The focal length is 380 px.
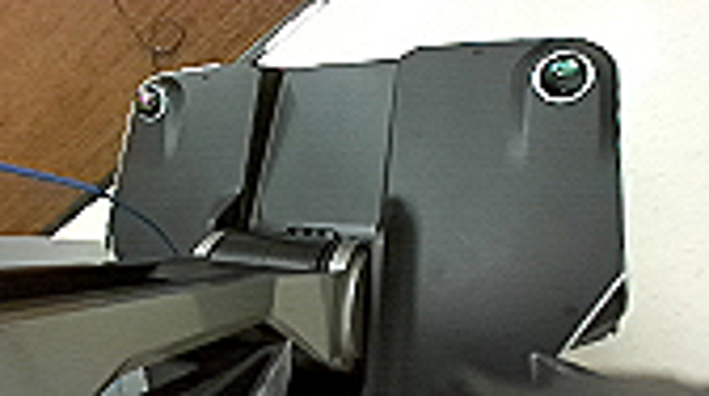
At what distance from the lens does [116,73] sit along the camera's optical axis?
0.92 meters

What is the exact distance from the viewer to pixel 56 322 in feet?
0.50

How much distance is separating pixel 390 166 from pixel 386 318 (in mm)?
165

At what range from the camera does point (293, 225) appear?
1.578 feet

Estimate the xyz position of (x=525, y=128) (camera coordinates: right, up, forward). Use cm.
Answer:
(18.2, 7.4, 40.4)

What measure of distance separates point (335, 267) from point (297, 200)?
173 millimetres

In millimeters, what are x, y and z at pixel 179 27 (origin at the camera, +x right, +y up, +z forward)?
(-400, 394, 876)

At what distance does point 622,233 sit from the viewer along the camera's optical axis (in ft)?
1.15

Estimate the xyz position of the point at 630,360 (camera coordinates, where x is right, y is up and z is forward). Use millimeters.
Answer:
(418, -246, 573)

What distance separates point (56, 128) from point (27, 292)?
1.00 m

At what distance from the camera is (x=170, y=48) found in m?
0.88

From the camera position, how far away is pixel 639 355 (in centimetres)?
57.1

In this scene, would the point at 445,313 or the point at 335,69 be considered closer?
the point at 445,313

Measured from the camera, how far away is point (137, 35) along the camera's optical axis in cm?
91.3

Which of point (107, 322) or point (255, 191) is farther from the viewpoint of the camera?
point (255, 191)

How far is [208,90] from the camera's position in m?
0.54

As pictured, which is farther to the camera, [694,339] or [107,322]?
[694,339]

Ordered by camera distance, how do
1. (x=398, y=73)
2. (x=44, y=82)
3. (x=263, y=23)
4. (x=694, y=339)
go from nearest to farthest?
(x=398, y=73) < (x=694, y=339) < (x=263, y=23) < (x=44, y=82)

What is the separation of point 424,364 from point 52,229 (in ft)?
3.50

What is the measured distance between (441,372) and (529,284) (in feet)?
0.40

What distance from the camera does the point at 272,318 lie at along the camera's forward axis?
0.26 meters

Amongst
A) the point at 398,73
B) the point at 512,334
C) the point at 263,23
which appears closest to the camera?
the point at 512,334

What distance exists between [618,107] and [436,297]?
0.26 metres
